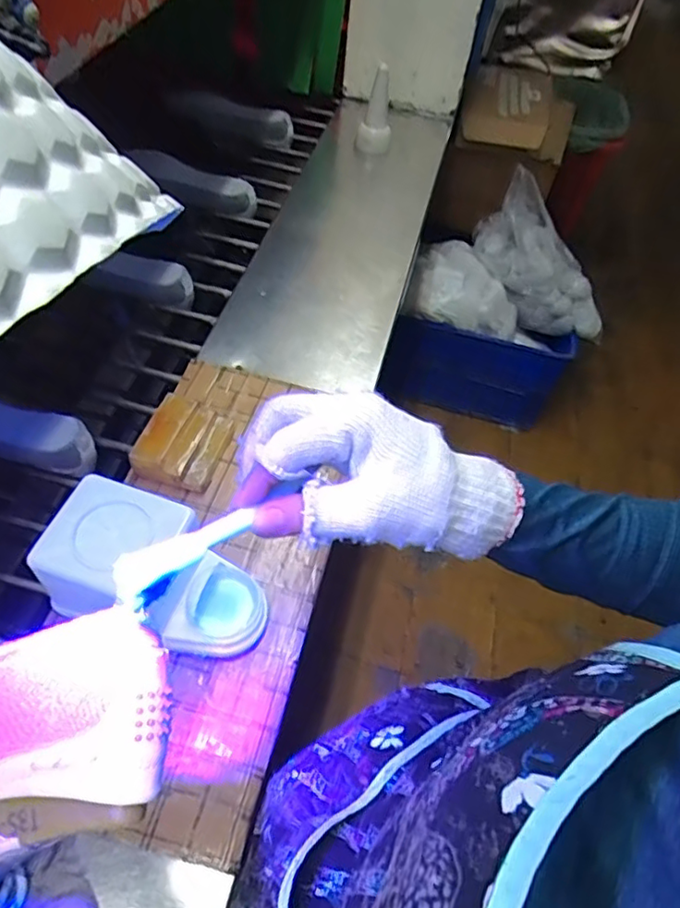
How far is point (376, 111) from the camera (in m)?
1.074
